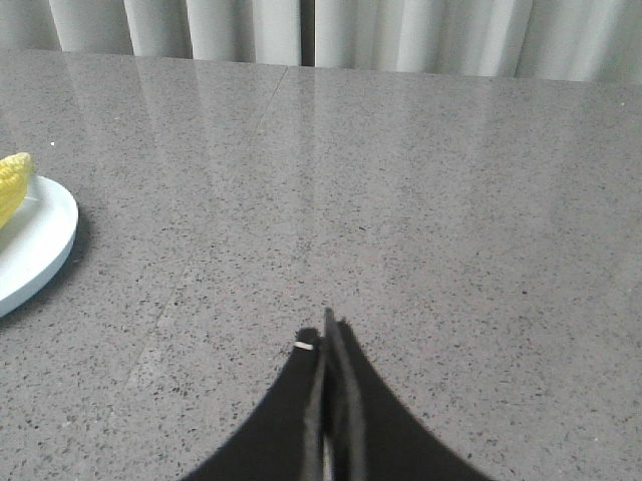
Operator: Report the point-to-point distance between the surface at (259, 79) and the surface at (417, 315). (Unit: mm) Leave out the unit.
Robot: 424
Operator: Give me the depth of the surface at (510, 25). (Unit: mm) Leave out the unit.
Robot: 617
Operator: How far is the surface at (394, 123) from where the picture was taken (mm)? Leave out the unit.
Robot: 539
